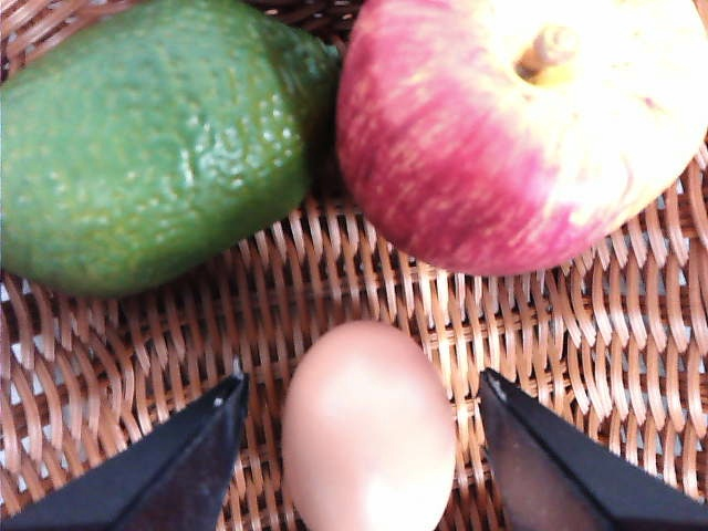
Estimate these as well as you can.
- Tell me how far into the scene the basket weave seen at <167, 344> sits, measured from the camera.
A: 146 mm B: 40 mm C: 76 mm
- A
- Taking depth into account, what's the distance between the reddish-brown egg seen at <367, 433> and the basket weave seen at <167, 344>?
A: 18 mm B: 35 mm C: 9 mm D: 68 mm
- D
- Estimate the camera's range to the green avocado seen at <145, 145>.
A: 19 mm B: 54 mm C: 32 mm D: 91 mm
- D
